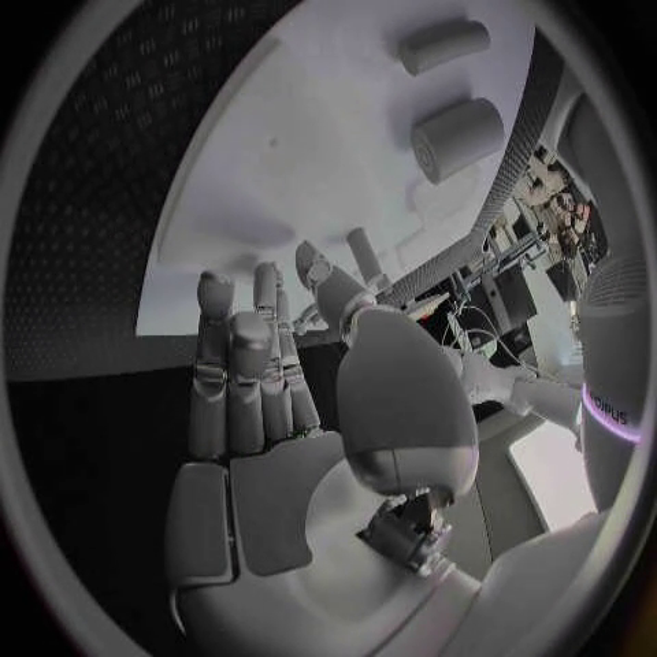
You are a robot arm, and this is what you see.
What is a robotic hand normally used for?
It is used for grasping and handling objects.
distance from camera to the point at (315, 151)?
7.3 centimeters
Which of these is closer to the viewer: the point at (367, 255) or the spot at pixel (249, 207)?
the spot at pixel (249, 207)
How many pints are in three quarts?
There are six pints in three quarts.
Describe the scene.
A gray robotic hand with jointed fingers reaches toward a pale tabletop with a few cylindrical objects on it. Dark, textured surfaces surround the table, and part of a robot with a glowing purple ring is visible on the right. Cables and assorted equipment clutter the background.
